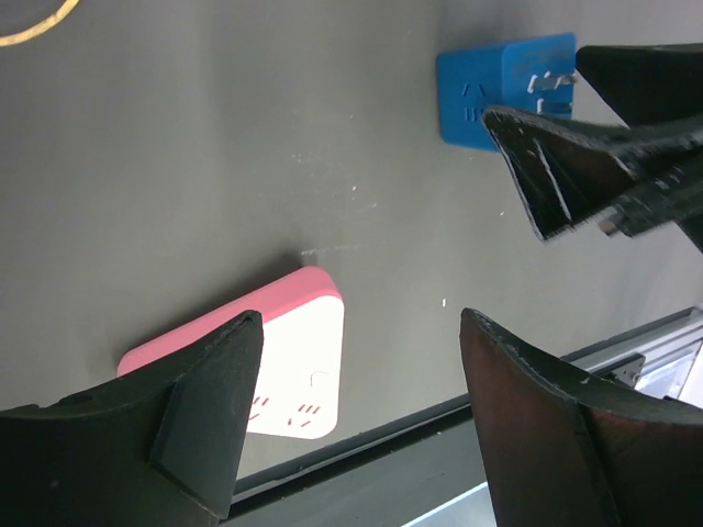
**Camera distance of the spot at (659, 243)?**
About 52.6 centimeters.

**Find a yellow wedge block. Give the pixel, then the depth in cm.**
No yellow wedge block visible.

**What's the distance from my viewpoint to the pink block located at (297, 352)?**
About 25.7 centimeters.

